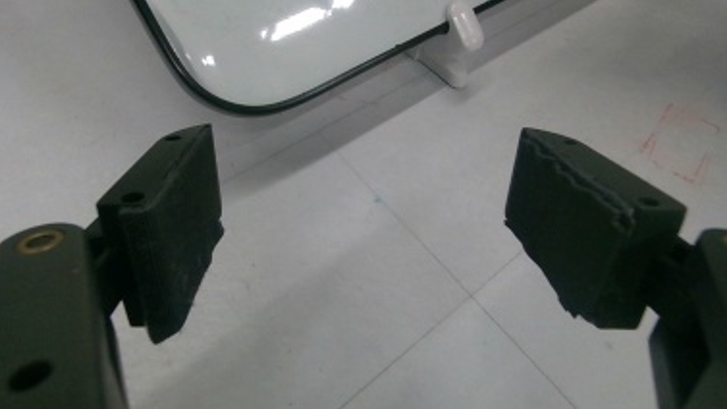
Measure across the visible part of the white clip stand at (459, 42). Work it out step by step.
Real span ~ 3.1 cm
Edge pixels: (434, 72), (477, 22)
Span in the image = sqrt((477 - 434)**2 + (72 - 22)**2) = 66 px
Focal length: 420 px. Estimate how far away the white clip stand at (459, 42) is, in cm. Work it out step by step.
Depth = focal length * real span / span in the image = 420 * 3.1 / 66 = 19.7 cm
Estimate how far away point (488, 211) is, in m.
0.166
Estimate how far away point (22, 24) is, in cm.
21.5
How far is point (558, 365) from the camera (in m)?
0.135
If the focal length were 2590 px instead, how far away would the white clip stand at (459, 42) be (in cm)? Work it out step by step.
Depth = focal length * real span / span in the image = 2590 * 3.1 / 66 = 121.7 cm
